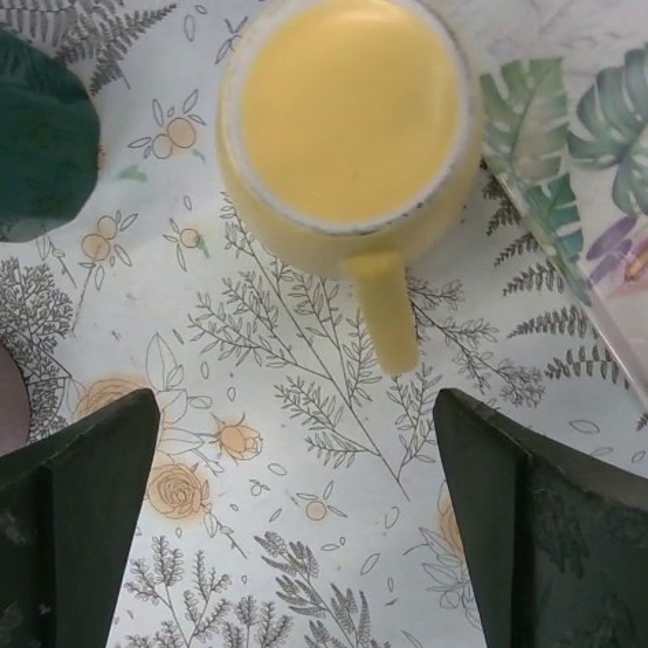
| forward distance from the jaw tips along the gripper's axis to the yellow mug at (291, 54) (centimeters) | 4 |
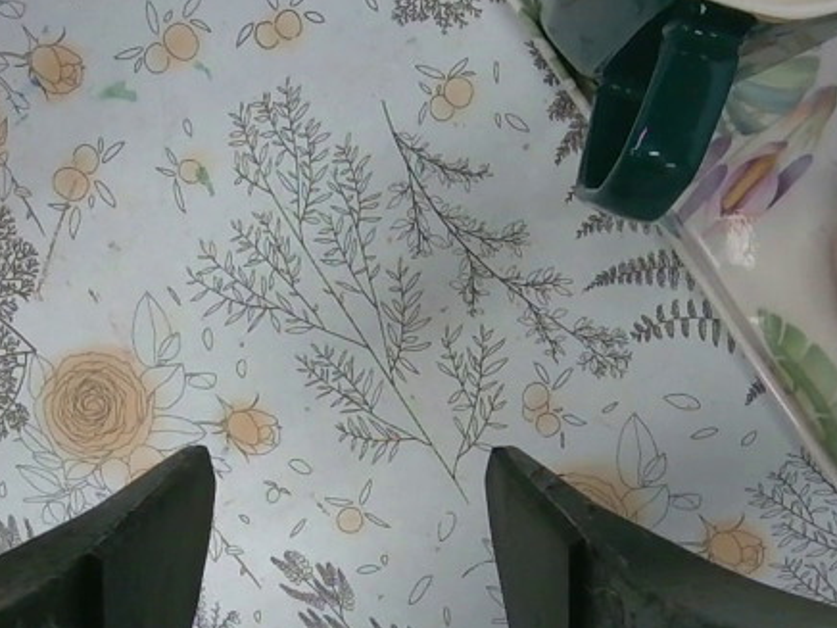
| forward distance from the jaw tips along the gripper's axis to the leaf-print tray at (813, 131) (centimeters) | 13 |
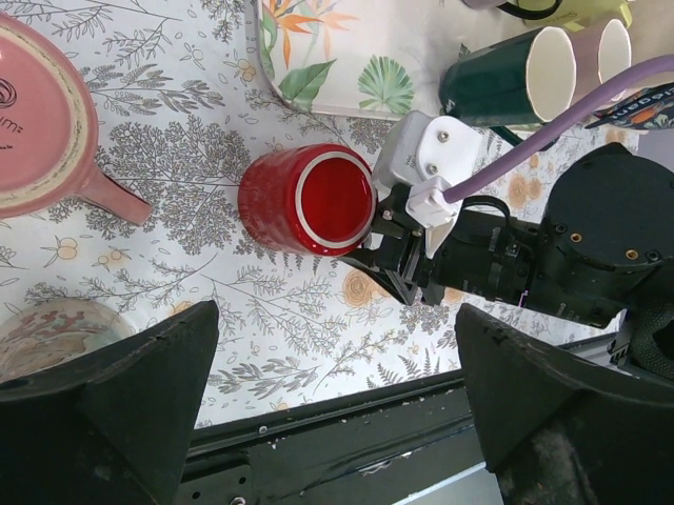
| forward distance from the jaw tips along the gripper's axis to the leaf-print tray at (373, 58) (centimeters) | 32 |
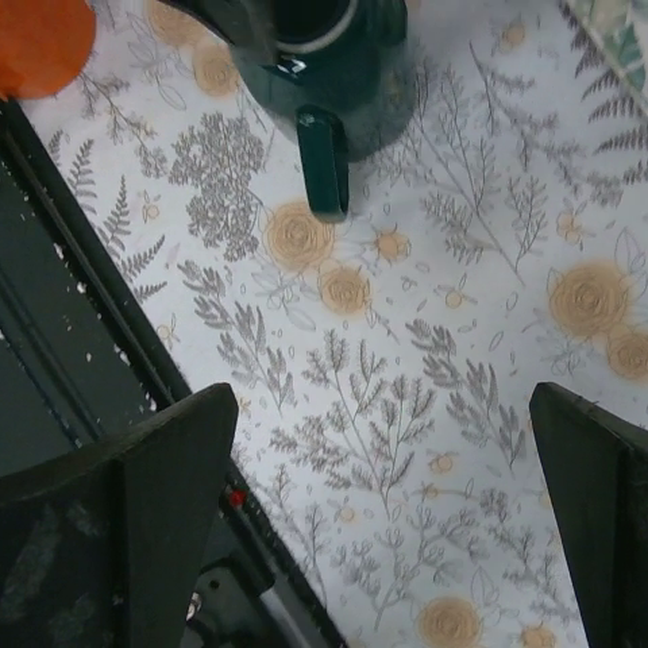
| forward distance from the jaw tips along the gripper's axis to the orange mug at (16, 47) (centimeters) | 21 |
